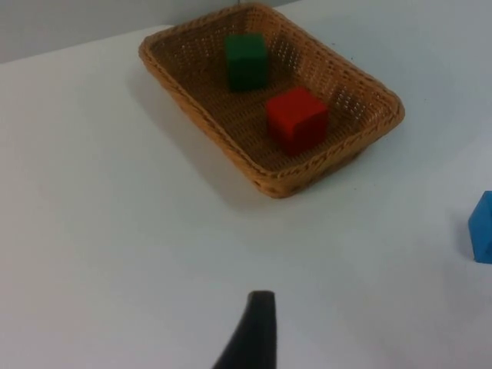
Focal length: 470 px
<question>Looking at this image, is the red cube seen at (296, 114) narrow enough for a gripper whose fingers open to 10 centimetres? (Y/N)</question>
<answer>Y</answer>
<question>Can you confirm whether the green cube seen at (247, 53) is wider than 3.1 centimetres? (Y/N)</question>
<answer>Y</answer>
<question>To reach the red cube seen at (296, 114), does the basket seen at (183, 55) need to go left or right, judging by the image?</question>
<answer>Right</answer>
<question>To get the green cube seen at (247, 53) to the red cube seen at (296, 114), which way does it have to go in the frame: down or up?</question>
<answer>Down</answer>
